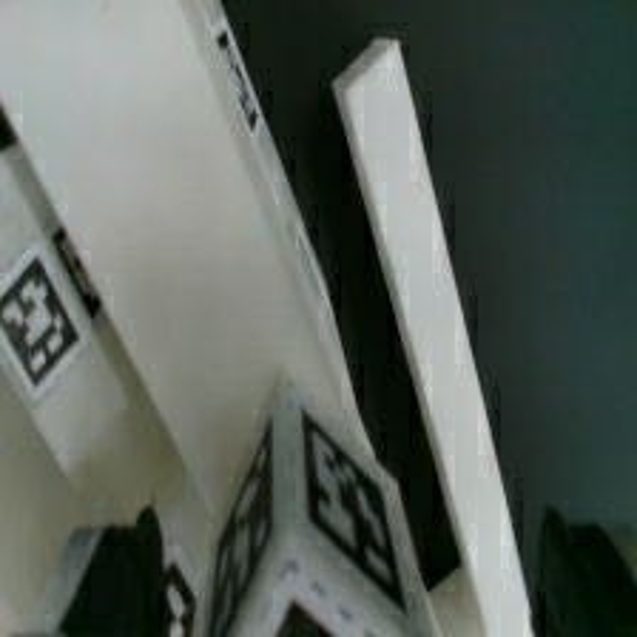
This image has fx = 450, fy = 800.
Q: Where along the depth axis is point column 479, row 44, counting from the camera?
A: Roughly 7.3 inches
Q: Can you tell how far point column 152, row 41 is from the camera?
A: Roughly 3.1 inches
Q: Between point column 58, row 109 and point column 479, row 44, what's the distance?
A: Roughly 6.3 inches
